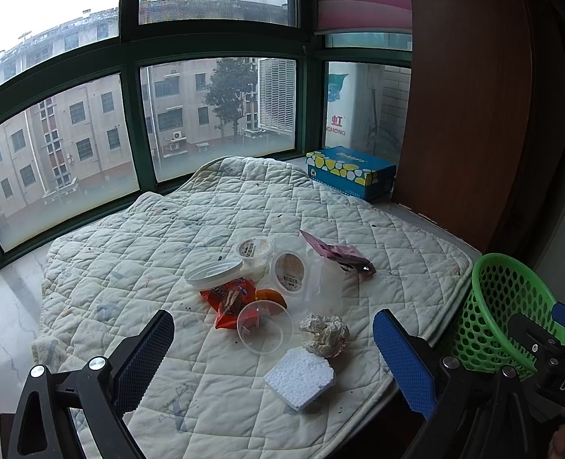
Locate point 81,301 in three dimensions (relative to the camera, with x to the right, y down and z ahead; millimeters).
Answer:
(-359, 124, 316)

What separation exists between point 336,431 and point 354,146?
1.136m

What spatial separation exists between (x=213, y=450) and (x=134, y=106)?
29.07 inches

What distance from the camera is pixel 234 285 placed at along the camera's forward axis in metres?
0.335

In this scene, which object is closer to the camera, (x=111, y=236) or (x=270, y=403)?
(x=270, y=403)

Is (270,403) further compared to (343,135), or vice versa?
(343,135)

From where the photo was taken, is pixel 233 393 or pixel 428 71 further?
pixel 428 71

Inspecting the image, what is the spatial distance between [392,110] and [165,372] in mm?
1424

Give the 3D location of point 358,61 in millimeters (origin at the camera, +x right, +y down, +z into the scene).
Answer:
(263, -570, 663)

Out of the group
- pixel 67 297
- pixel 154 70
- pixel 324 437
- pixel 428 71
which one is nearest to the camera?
pixel 324 437

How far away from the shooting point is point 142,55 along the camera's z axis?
44.8cm

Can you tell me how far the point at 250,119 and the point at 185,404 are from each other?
831 millimetres

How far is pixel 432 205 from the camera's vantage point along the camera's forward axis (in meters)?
0.530

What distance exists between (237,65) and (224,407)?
862 millimetres

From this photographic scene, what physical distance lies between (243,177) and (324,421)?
2.134ft

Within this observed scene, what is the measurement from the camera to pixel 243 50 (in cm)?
60.8

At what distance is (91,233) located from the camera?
49.0 centimetres

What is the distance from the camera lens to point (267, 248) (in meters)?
0.407

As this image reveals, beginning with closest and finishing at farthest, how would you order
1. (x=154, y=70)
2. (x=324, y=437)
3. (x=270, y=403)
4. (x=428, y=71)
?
(x=324, y=437) < (x=270, y=403) < (x=428, y=71) < (x=154, y=70)

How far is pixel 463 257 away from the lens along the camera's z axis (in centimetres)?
41.5

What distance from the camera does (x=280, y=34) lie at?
637 millimetres

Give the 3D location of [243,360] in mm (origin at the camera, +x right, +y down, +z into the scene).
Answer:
(-47, 161, 269)

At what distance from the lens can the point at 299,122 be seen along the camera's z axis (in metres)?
0.904
